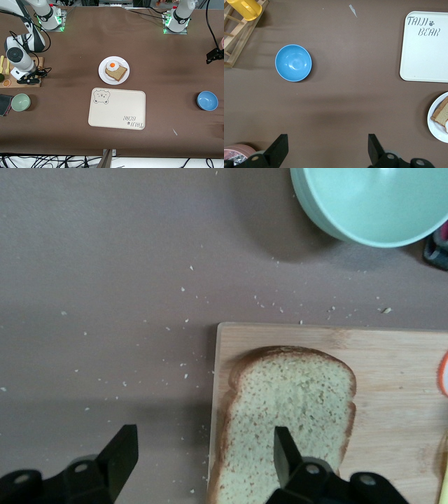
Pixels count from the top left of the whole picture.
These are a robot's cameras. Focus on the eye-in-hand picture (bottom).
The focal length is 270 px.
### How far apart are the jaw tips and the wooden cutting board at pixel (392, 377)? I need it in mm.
175 mm

